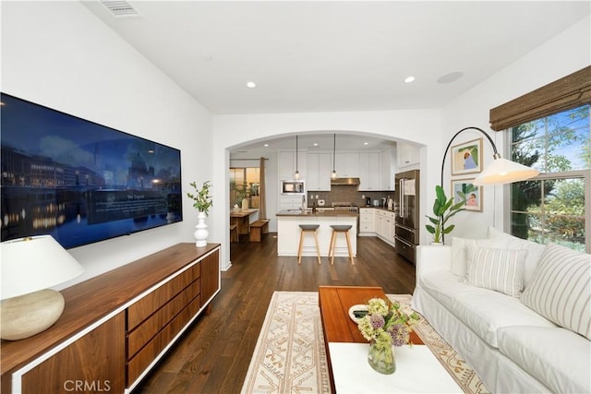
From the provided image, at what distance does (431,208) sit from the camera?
366cm

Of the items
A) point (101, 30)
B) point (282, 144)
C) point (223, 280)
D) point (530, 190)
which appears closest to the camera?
point (101, 30)

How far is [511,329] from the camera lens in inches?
53.6

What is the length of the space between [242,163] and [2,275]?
6.59 meters

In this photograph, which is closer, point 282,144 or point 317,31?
point 317,31

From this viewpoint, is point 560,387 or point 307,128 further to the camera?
point 307,128

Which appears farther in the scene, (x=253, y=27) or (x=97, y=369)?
(x=253, y=27)

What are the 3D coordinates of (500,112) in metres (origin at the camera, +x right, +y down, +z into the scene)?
(2.42, -1.01, 2.49)

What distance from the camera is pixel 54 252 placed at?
3.20 ft

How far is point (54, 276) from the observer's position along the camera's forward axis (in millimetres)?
924

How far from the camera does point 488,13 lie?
1.67 m

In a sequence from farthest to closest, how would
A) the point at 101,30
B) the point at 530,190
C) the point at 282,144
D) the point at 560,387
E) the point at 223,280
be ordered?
1. the point at 282,144
2. the point at 223,280
3. the point at 530,190
4. the point at 101,30
5. the point at 560,387

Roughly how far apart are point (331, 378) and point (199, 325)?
1572 mm

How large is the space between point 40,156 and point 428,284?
3223mm

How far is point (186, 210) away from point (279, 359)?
216cm

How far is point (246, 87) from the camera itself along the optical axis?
2.81m

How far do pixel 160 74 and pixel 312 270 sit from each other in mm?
3555

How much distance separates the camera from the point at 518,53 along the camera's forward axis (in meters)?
2.18

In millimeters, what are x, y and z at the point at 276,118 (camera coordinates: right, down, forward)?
(-338, -1400, 3752)

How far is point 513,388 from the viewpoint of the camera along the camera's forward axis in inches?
50.6

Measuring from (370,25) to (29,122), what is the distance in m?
2.42

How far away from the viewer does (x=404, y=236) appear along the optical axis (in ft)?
14.4

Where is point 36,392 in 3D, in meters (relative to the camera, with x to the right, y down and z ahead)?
(-1.08, 0.81, 0.88)
